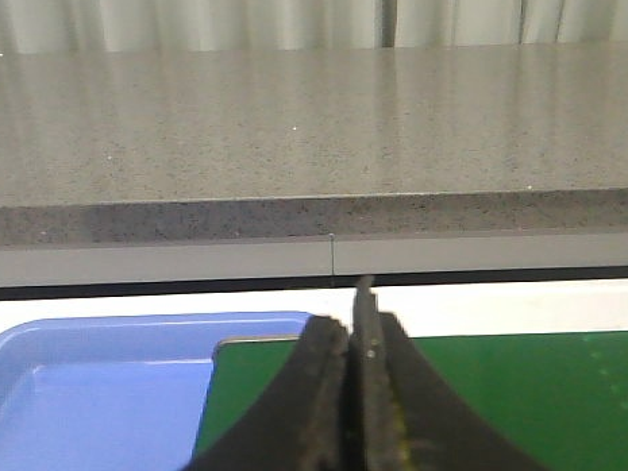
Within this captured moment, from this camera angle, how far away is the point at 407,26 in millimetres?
1155

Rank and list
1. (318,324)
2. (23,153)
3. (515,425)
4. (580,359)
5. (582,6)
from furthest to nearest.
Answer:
(582,6) > (23,153) > (580,359) > (515,425) > (318,324)

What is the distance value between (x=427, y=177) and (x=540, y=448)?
31.7 cm

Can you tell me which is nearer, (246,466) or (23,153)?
(246,466)

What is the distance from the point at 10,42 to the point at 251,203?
757mm

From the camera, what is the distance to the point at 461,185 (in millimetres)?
598

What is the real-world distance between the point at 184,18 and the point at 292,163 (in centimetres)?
59.2

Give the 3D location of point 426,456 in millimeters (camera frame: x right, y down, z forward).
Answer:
(12, 24, 74)

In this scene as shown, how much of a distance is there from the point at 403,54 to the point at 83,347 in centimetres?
77.2

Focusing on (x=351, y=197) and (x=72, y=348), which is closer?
(x=72, y=348)

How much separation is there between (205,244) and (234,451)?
21.46 inches

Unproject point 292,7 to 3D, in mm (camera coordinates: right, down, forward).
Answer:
(-37, -392, 1127)

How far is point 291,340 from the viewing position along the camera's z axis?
43.8 centimetres

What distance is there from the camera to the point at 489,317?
576mm

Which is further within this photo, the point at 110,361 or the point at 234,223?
the point at 234,223

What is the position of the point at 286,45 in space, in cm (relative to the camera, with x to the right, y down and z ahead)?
(-4.7, -33.2, 114.6)

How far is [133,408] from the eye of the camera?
49.2 cm

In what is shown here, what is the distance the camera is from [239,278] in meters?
0.633

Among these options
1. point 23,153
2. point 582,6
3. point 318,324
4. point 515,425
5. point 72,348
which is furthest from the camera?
point 582,6

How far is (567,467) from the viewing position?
0.340 metres

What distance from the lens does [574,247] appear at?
2.010 feet

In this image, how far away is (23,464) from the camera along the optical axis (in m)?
0.450

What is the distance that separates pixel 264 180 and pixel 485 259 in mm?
223
